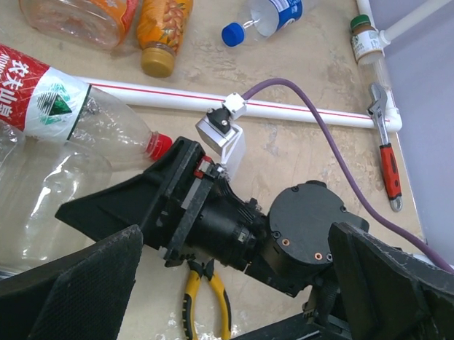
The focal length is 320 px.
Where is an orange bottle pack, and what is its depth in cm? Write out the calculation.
Position in the image: (165, 14)
Endpoints: (137, 30), (181, 40)
Span in the image = sqrt((181 - 137)**2 + (40 - 30)**2) = 45 px
Real span ~ 5.6 cm
Depth = focal length * real span / span in the image = 320 * 5.6 / 45 = 39.8 cm
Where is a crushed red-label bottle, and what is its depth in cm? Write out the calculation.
Position in the image: (20, 91)
Endpoints: (11, 124), (37, 60)
Span in the image = sqrt((37 - 11)**2 + (124 - 60)**2) = 69 px
Real span ~ 6.1 cm
Depth = focal length * real span / span in the image = 320 * 6.1 / 69 = 28.3 cm
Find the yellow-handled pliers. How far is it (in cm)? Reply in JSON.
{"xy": [202, 269], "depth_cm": 37.4}
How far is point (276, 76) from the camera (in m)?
0.533
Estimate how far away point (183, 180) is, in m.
0.248
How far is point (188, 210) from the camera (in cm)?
25.2
